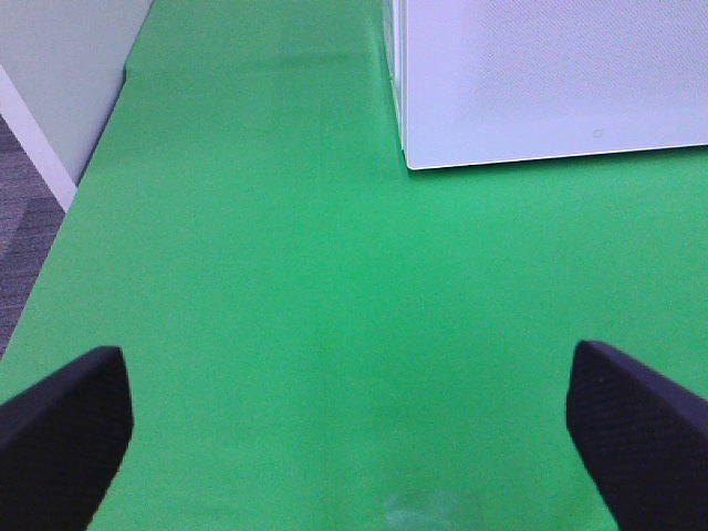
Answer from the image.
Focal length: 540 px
Operator: Aligning with the white microwave near (542,77). Lateral correction? Vertical correction, in cm?
Robot: 17.2 to the right and 3.6 up
